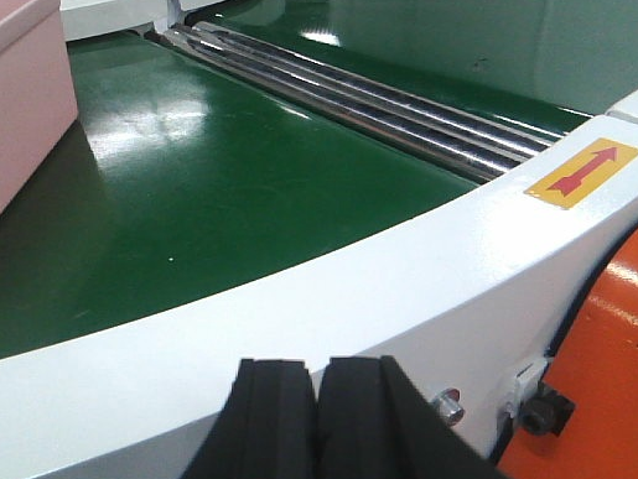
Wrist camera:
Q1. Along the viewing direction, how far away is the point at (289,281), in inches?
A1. 10.3 in

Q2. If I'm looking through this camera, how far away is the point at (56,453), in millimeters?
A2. 195 mm

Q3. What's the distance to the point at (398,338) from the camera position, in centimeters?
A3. 23.9 cm

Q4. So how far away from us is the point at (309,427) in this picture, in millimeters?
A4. 92 mm

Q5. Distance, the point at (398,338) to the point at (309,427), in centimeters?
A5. 15.0 cm

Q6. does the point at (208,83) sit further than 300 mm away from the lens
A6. Yes

